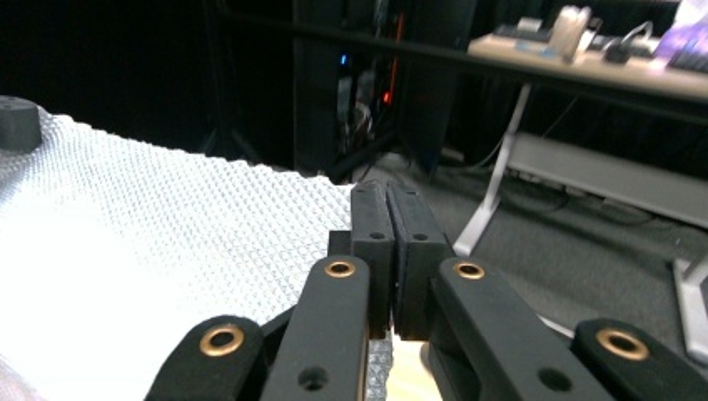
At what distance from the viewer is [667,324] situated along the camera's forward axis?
1.165m

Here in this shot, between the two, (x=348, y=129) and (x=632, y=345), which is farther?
(x=348, y=129)

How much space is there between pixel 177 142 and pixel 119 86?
0.277 m

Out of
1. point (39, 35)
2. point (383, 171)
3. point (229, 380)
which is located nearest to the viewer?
point (229, 380)

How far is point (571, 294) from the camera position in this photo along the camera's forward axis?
4.091 ft

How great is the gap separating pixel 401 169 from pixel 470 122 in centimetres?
42.0

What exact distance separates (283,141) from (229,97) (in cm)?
31.7

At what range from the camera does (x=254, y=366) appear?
0.055 meters

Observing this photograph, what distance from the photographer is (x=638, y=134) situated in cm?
150.2

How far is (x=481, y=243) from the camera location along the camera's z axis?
4.772 ft

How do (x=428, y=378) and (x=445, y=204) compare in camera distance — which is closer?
(x=428, y=378)

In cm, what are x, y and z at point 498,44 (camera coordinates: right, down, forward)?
(40.9, -43.9, 101.8)

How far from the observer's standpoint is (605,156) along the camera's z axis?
51.43 inches

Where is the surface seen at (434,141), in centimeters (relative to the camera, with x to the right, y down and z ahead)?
(33.6, -24.3, 149.5)

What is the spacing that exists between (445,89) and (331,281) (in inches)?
57.31

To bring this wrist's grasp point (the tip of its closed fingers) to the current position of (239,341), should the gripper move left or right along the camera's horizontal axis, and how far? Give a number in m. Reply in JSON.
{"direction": "left", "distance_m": 0.027}

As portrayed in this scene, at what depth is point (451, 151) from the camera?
6.535ft

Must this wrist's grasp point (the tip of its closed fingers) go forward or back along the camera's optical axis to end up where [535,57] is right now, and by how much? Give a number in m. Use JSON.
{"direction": "forward", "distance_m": 0.787}

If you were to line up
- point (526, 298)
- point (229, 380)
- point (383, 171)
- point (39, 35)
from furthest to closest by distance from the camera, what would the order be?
1. point (383, 171)
2. point (526, 298)
3. point (39, 35)
4. point (229, 380)

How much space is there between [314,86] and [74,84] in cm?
77.1

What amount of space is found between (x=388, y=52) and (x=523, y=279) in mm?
916

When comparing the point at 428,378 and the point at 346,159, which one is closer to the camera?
the point at 428,378

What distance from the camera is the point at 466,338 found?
60mm

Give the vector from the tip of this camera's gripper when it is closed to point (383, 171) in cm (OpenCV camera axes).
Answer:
(14.6, -15.7, 178.0)

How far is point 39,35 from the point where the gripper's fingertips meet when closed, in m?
1.183

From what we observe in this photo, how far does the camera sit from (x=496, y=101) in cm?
172.6

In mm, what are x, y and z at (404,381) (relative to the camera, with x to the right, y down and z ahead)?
(45, 159, 317)
